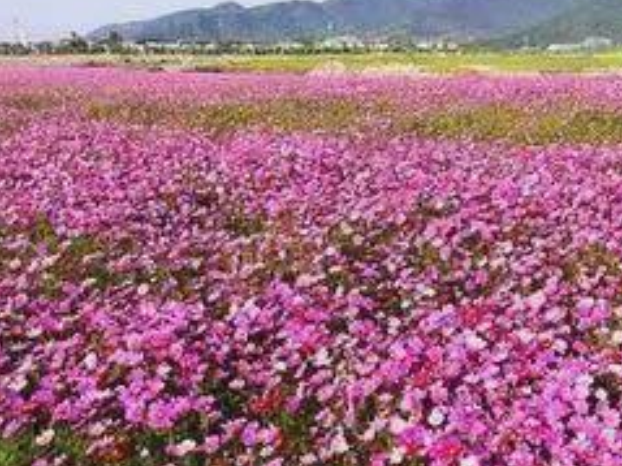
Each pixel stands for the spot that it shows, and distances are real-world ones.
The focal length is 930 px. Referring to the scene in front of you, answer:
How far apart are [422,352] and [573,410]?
56.5 inches

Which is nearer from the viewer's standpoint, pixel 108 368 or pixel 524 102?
pixel 108 368

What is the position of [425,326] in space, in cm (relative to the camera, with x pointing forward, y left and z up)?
(678, -85, -69)

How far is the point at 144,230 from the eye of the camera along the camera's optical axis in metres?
10.8

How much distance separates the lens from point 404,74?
47.2 meters

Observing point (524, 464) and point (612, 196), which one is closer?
point (524, 464)

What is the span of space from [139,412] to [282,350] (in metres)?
1.29

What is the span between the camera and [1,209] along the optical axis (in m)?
12.1

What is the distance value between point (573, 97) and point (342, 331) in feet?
70.4

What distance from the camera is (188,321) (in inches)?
293

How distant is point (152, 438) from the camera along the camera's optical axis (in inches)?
225

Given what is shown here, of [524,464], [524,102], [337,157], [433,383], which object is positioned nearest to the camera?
[524,464]

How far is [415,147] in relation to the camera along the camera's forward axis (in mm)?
16248

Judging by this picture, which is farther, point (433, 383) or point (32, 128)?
point (32, 128)

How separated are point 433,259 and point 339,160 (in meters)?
6.16

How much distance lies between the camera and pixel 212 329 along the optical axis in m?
7.32

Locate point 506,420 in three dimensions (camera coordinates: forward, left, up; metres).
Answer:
(5.10, -1.10, -1.06)

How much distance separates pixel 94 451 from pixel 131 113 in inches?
869

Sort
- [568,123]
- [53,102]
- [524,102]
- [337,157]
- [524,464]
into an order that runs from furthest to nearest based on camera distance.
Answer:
[53,102]
[524,102]
[568,123]
[337,157]
[524,464]

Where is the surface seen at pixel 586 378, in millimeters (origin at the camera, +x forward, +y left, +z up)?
(5395, -1664, -879)

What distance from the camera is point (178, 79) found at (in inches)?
1733

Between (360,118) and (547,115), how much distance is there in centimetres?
468

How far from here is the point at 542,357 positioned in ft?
19.6
